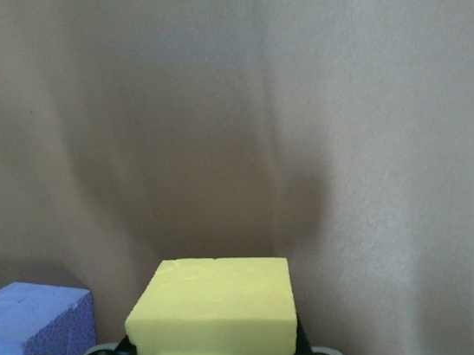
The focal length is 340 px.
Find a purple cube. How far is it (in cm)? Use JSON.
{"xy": [27, 319], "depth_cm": 18.8}
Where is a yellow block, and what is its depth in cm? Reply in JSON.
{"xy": [211, 322], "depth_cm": 11.8}
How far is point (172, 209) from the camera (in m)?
0.197
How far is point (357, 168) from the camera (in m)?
0.174
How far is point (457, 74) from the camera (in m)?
0.155
